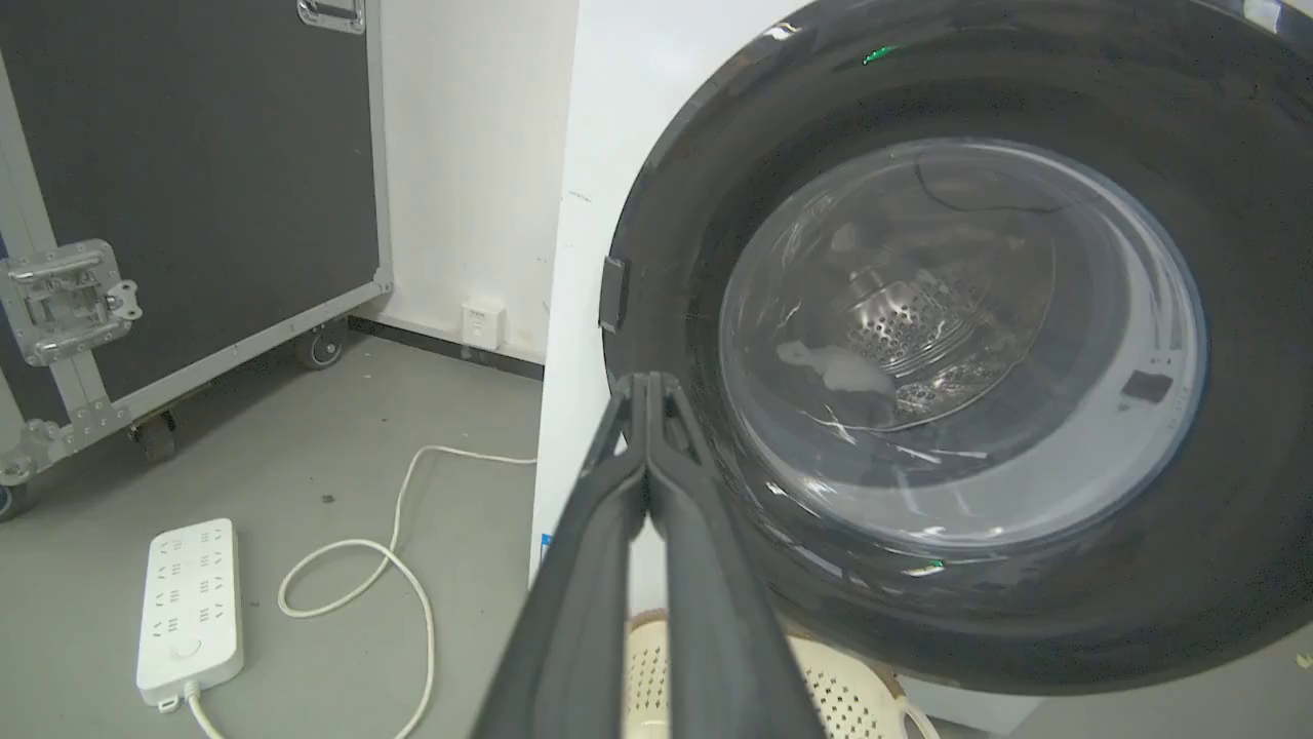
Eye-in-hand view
Query: What sign is the wall socket's horizontal offset from centre if rightward counts as positive, positive or negative? Return JSON.
Result: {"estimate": "negative"}
Query: With sorted(objs, key=lambda o: o.x), would the wall socket appear after or before a detection at the image's centre column? Return JSON.
Result: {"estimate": "before"}
